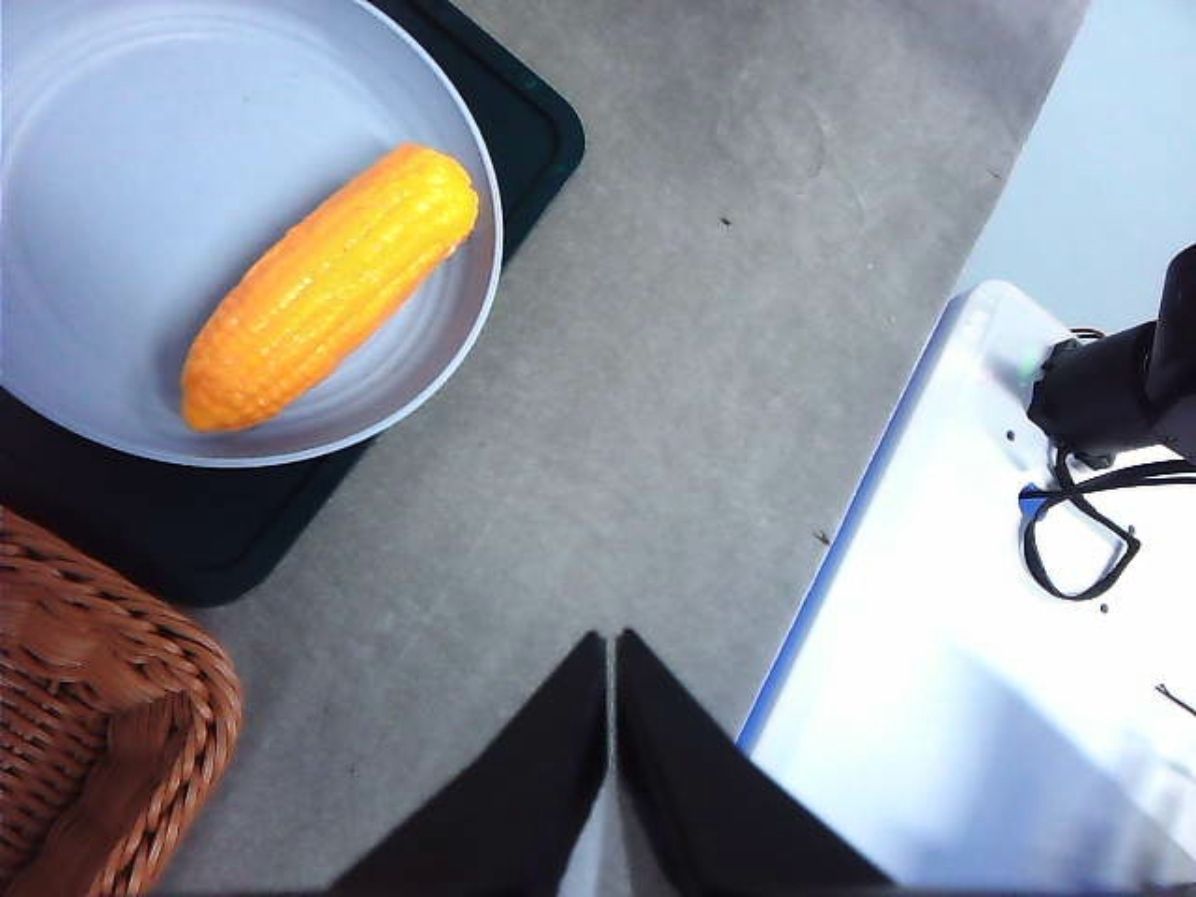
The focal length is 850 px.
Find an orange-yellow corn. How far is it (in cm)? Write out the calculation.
Position in the image: (331, 281)
Edge pixels: (184, 421), (457, 163)
Size in pixels = √((457 - 184)² + (421 - 163)²) = 376 px
Actual size ≈ 13.9 cm
Distance from the camera = focal length · actual size / size in pixels = 850 · 13.9 / 376 = 31.4 cm
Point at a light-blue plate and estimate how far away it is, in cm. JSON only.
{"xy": [113, 169], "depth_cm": 32.3}
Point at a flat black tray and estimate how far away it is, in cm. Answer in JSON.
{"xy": [227, 533], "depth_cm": 31.9}
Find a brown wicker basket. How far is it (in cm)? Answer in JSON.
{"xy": [94, 711], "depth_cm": 28.5}
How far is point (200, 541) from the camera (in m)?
0.32
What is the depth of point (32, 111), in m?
0.32
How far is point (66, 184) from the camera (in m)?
0.32
